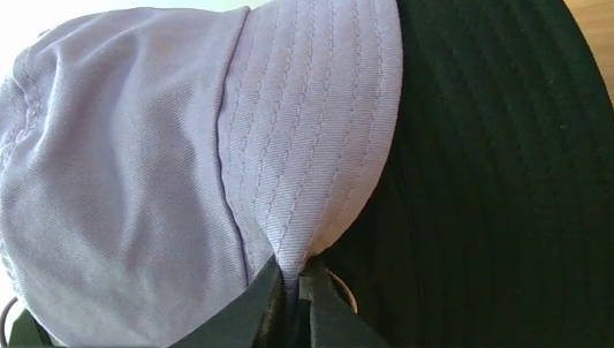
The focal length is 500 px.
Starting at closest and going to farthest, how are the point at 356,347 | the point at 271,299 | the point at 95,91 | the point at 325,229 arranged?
the point at 356,347, the point at 271,299, the point at 325,229, the point at 95,91

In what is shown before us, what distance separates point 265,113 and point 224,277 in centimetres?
4.9

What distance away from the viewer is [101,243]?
0.150m

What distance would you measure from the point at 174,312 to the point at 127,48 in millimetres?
86

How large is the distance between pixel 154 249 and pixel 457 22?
0.109 metres

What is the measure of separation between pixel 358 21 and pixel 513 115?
2.00 inches

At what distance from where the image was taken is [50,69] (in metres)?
0.165

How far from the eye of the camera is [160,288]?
14.9cm

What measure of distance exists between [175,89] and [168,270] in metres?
0.055

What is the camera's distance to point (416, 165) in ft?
0.455

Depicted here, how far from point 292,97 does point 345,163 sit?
0.024m

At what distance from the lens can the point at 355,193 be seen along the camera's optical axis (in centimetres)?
13.5

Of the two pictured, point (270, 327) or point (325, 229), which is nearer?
point (270, 327)

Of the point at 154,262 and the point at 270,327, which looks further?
the point at 154,262

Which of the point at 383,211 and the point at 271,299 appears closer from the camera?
the point at 271,299

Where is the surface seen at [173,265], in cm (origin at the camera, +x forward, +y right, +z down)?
(14.8, -4.0, 2.8)

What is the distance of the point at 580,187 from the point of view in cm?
13.0

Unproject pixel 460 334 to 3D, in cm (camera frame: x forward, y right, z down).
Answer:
(14.3, 4.5, 4.8)

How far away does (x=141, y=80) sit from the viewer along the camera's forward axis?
0.159m

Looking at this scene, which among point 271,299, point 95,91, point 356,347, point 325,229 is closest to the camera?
point 356,347

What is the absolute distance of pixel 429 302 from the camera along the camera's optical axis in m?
0.142

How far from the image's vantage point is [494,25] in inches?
5.31

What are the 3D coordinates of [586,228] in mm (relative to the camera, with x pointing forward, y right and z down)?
(131, 76, 15)
